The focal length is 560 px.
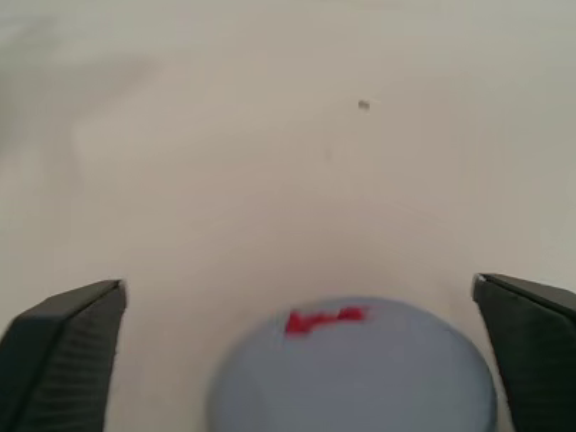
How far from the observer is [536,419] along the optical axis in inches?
3.05

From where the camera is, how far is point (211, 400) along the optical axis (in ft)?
0.288

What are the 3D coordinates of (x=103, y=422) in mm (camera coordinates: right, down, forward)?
(-27, 31, 79)

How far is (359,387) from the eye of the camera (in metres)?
0.085

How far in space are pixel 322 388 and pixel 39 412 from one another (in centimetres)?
4.2

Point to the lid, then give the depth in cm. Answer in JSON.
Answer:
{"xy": [353, 412], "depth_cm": 8.1}

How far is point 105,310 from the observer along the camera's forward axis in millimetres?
85

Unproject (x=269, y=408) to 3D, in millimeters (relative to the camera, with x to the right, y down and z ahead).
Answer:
(-3, 30, 84)

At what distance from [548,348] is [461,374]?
0.045 ft

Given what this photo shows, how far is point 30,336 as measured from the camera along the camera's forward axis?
0.068m

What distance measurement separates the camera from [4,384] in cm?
6.0

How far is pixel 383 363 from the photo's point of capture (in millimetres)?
88

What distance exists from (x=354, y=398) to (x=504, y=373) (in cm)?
2.4

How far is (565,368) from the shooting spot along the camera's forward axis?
0.239 feet
